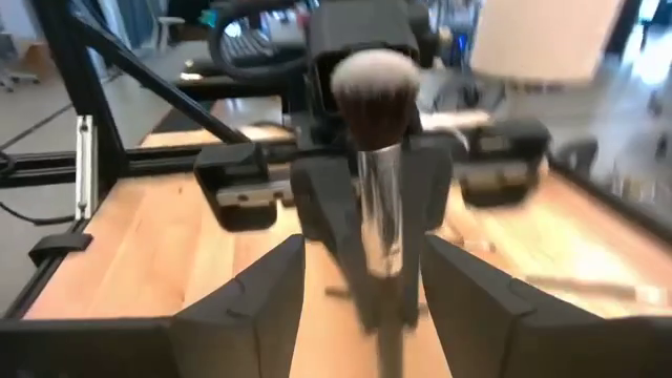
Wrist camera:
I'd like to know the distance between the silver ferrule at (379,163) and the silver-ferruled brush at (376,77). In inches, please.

1.0 in

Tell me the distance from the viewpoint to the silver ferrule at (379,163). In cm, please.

10.6 cm

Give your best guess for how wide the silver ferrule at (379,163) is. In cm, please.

1.3 cm

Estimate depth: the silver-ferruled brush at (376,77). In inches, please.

3.6 in

